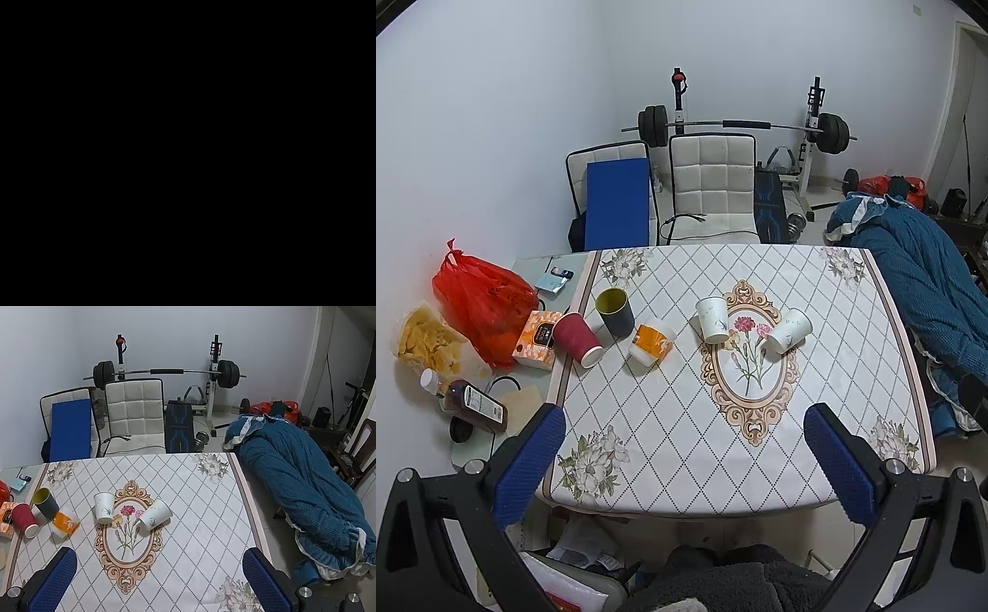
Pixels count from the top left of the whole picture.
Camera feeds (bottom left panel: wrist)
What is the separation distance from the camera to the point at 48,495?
0.514 metres

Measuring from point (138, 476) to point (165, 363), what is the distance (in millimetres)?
1831

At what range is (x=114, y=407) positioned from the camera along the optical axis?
129.4cm

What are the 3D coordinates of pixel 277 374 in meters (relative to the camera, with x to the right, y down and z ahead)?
(1.252, -1.196, 2.402)

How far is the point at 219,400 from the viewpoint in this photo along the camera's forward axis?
8.588ft

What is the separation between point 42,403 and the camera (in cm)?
110.2

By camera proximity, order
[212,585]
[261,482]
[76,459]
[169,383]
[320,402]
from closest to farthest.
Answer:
[212,585] → [76,459] → [261,482] → [169,383] → [320,402]

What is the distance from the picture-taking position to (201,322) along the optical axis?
72.92 inches

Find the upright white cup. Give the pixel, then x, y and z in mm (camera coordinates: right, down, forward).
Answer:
[103,508], at (-255, 145, 554)

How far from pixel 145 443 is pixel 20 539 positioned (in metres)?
1.020

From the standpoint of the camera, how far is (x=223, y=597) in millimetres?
440

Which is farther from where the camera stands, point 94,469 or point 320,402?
point 320,402

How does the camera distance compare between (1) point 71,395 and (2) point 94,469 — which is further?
(1) point 71,395

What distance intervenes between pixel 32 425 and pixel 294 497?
179.0cm

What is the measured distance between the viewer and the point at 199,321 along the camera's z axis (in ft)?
6.052

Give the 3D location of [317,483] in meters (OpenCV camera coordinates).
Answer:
(0.989, 0.142, 1.273)

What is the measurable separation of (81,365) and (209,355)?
4.764 feet

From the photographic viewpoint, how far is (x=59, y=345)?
1.276 metres
